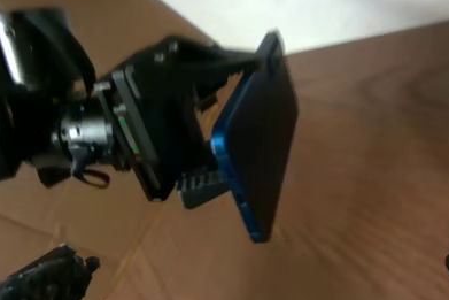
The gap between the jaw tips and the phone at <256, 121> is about 12.4 centimeters.
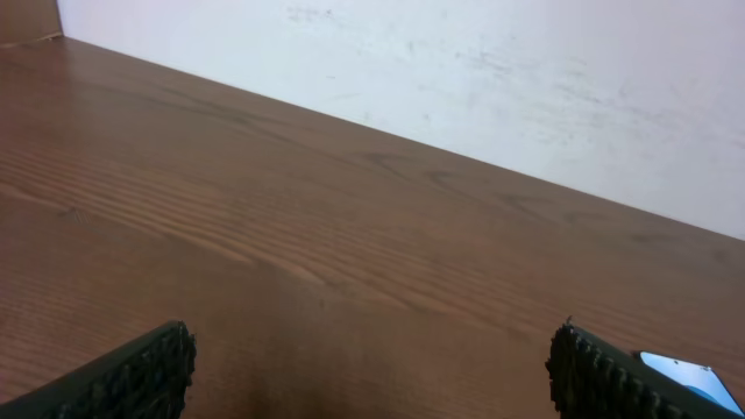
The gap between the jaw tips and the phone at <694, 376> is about 37.6 centimeters.
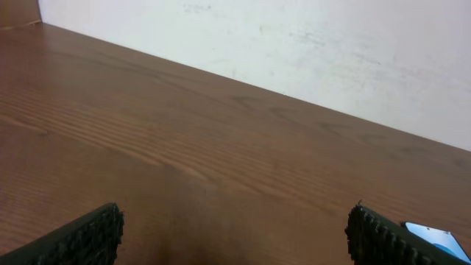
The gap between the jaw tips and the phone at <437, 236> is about 37.5 centimeters.
